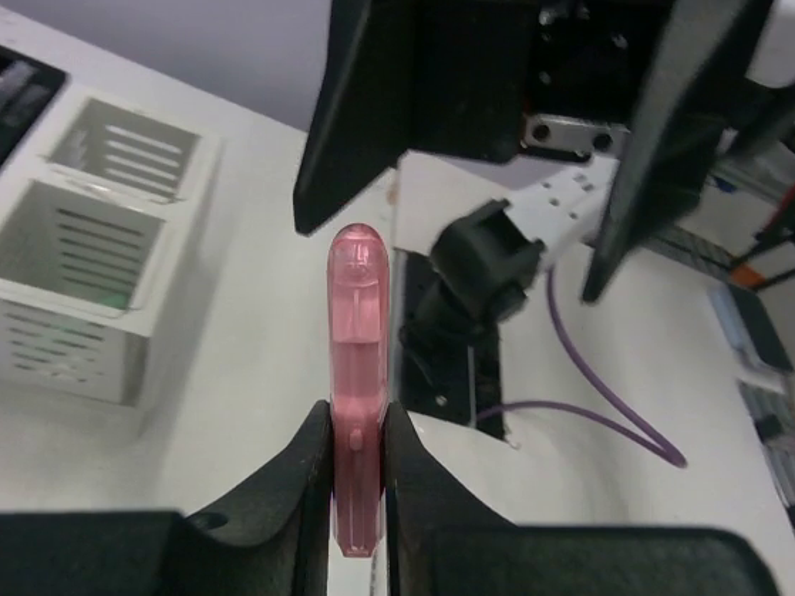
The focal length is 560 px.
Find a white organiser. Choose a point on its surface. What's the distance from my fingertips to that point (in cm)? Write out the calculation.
Where the fingertips would meet: at (356, 437), depth ≈ 14.8 cm
White organiser: at (111, 226), depth ≈ 34.3 cm
Forward = object depth − fingertip depth = 34.3 − 14.8 = 19.5 cm
Right of the fingertips ≈ -16.3 cm
Down from the fingertips ≈ -9.8 cm
Distance = √(forward² + right² + down²) = √(19.5² + (-16.3)² + (-9.8)²) = 27.2 cm
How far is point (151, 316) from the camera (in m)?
0.298
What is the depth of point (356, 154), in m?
0.155
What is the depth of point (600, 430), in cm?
58.4
